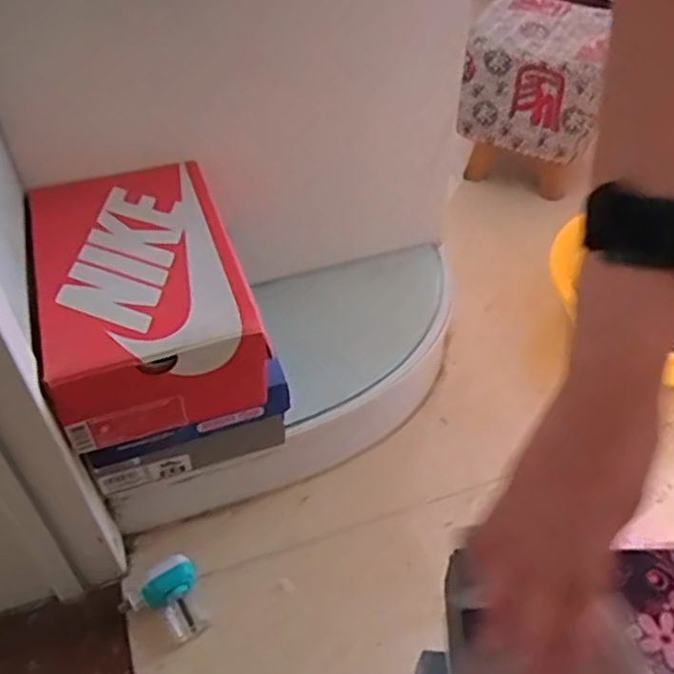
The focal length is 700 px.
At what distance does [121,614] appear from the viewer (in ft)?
2.718

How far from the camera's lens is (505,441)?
96.5cm

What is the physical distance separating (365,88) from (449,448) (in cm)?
50.4

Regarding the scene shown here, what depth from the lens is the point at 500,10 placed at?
1.333 m

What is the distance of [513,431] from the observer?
3.194 feet

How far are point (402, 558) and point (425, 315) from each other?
42.1 centimetres

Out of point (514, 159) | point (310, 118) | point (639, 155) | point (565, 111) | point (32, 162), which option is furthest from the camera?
point (514, 159)

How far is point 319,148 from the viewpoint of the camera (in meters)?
0.955

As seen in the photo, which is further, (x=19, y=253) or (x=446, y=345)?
(x=446, y=345)

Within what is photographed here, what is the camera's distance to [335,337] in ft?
3.603

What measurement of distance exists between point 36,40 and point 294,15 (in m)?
0.321

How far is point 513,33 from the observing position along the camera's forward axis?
4.157 ft

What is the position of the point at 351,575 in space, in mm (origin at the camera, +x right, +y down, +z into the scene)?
(17, 291, 848)

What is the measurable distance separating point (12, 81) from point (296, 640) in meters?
0.636

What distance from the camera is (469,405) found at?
1.022m

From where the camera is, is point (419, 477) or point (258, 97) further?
point (419, 477)

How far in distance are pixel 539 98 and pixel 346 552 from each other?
85.6cm

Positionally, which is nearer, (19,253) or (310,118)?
(19,253)

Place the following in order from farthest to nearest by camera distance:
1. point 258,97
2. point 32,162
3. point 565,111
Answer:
point 565,111 → point 258,97 → point 32,162

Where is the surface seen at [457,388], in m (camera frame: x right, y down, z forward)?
(0.180, 0.077, 1.041)

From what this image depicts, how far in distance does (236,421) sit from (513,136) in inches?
32.89

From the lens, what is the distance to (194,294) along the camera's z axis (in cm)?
71.0

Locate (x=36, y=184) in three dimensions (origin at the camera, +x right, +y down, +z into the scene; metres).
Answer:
(-0.348, -0.177, 0.807)
